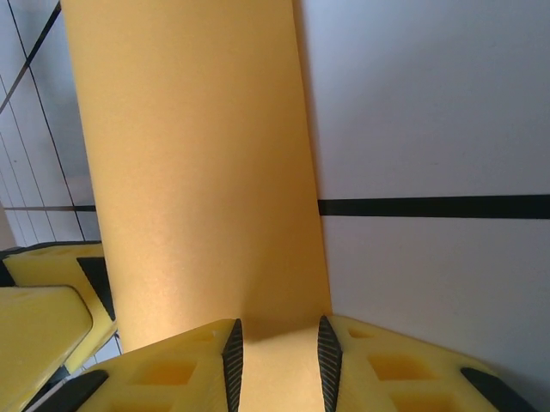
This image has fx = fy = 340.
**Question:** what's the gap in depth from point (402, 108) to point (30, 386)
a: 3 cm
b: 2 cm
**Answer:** a

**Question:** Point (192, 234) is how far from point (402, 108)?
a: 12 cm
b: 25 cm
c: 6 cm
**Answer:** c

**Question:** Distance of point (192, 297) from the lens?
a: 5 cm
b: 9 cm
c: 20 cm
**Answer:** b

